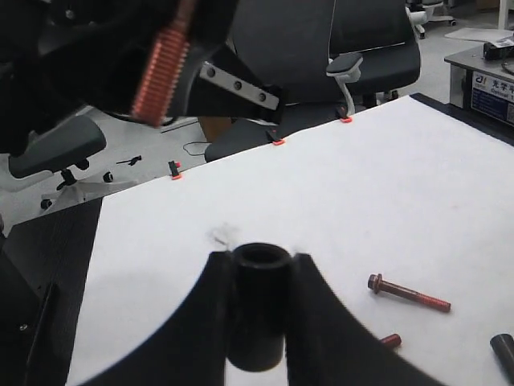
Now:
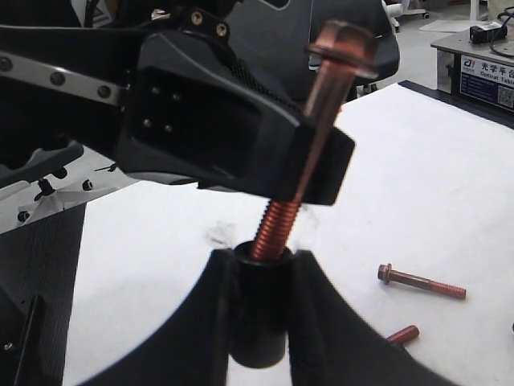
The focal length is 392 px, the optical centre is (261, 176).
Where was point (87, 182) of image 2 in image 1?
[108, 174]
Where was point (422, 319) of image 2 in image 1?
[406, 329]
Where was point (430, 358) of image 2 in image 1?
hidden
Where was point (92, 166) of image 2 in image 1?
[114, 158]
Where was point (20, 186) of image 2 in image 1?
[44, 175]
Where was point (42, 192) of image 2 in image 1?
[64, 182]
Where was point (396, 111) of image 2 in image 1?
[405, 123]
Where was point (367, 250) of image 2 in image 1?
[361, 259]
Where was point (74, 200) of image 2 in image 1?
[94, 191]
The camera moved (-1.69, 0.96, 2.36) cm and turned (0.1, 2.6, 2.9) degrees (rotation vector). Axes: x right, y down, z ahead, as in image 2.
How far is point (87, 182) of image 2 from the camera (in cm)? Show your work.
In image 1: (108, 174)
Lens distortion: small
Corrected for the turn = (108, 174) rotated by (-0.1, -2.6, -2.9) degrees = (87, 183)
Parallax in y = 183 - 182 = 1 px, too small to triangulate
Depth by eye: about 225.5 cm
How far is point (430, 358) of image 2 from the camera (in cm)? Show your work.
In image 1: hidden, so can't triangulate
Depth by eye: about 30.8 cm
